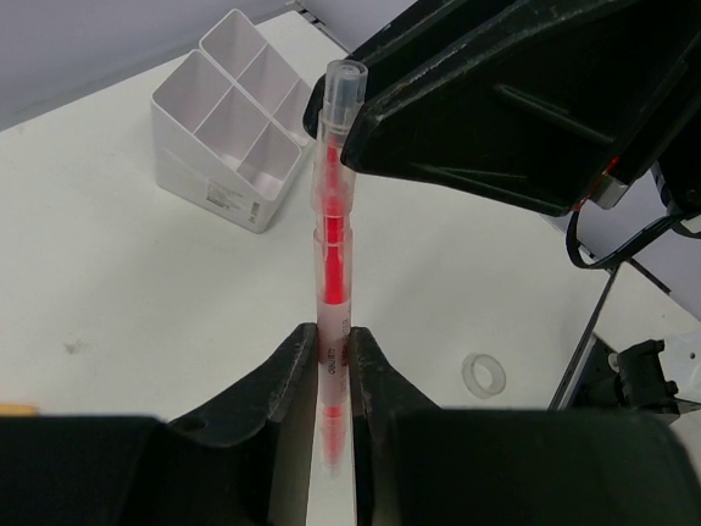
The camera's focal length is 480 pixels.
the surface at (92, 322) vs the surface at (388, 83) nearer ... surface at (388, 83)
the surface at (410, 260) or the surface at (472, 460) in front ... surface at (472, 460)
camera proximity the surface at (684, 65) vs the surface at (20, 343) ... surface at (684, 65)
